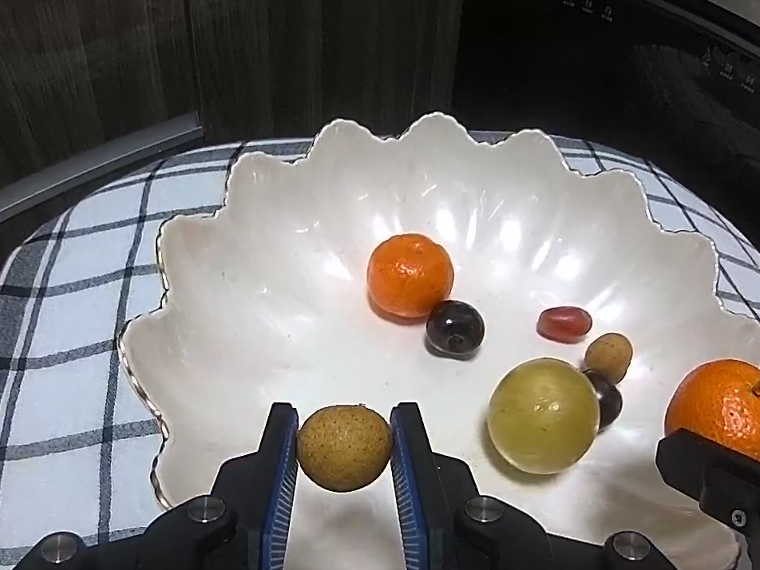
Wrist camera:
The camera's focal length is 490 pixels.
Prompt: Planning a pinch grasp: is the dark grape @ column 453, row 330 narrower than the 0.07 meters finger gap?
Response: yes

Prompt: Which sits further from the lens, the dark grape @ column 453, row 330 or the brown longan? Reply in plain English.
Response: The dark grape.

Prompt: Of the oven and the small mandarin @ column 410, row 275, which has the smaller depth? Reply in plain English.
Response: That's the small mandarin.

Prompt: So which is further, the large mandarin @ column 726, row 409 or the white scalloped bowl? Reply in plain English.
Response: The white scalloped bowl is the more distant one.

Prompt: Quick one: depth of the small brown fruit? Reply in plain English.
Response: Looks like 0.210 meters.

